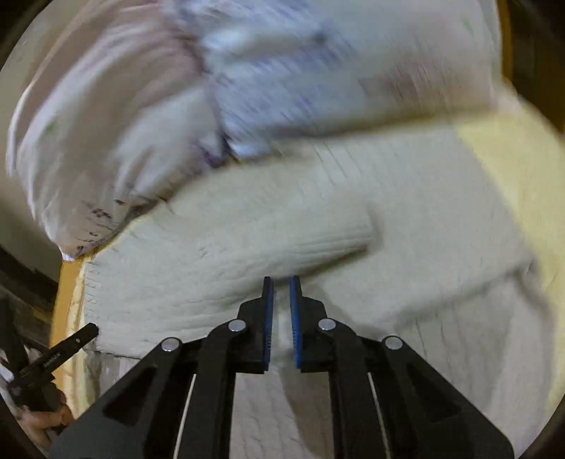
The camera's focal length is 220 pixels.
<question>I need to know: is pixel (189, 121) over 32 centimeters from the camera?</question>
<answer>No.</answer>
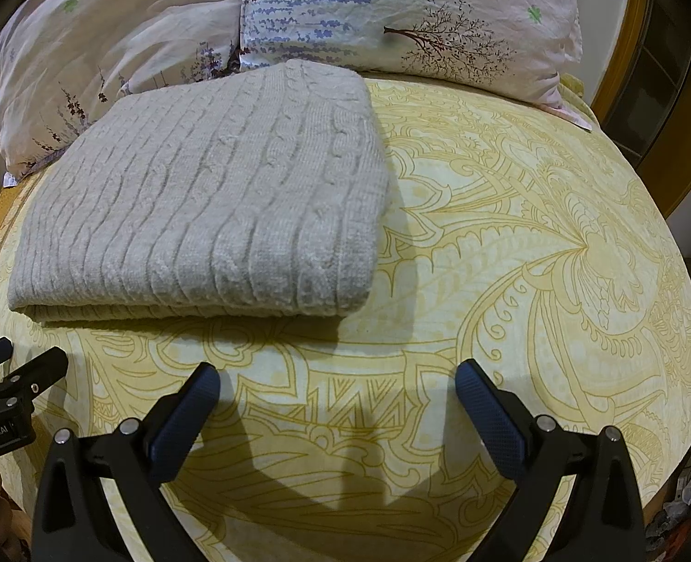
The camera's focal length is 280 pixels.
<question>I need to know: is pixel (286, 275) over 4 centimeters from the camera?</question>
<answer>Yes.</answer>
